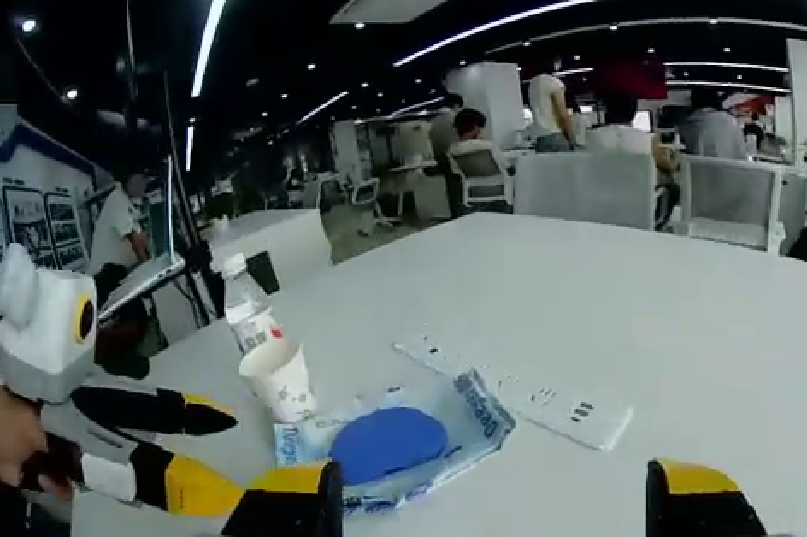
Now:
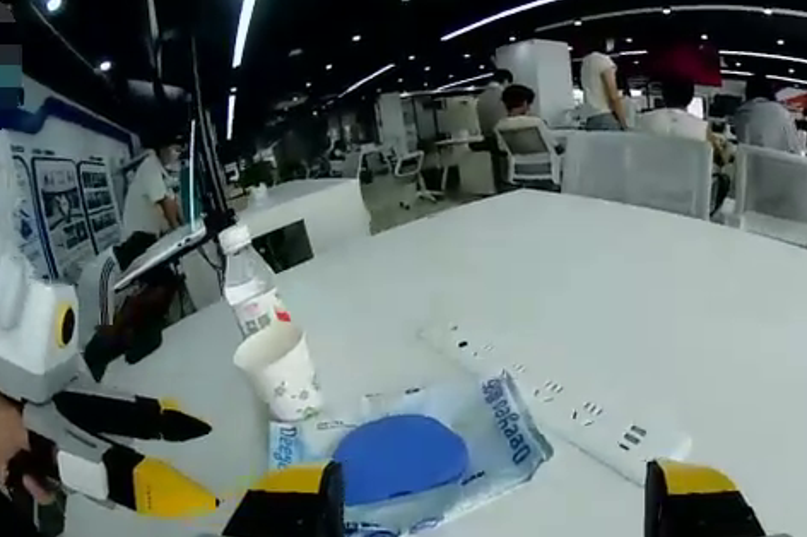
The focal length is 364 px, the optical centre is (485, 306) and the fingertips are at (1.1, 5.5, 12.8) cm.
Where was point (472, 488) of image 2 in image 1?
[453, 459]
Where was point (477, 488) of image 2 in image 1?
[457, 459]
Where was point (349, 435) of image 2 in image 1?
[344, 429]
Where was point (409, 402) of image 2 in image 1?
[392, 398]
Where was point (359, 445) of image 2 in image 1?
[354, 436]
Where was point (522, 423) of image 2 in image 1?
[489, 404]
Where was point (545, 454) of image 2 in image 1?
[509, 426]
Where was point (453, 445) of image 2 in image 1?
[434, 428]
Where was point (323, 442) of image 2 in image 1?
[323, 436]
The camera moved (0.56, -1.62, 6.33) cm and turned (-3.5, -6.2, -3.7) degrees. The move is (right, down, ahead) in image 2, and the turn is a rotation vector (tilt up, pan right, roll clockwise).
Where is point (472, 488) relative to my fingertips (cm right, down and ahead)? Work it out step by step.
Match in image 1: (453, 459)
Lens distortion: too large to triangulate
Estimated depth ≈ 21.9 cm
Right of the camera ≈ -0.8 cm
Down from the camera ≈ 12.0 cm
Offset = (right, down, depth) - fingertips = (-0.8, 12.0, 21.9) - (1.1, 5.5, 12.8) = (-1.9, 6.5, 9.1) cm
Between the fingers? no
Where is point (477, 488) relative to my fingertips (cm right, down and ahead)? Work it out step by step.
Match in image 1: (457, 459)
Lens distortion: too large to triangulate
Estimated depth ≈ 21.8 cm
Right of the camera ≈ -0.5 cm
Down from the camera ≈ 11.9 cm
Offset = (right, down, depth) - fingertips = (-0.5, 11.9, 21.8) - (1.1, 5.5, 12.8) = (-1.6, 6.4, 9.0) cm
Between the fingers? no
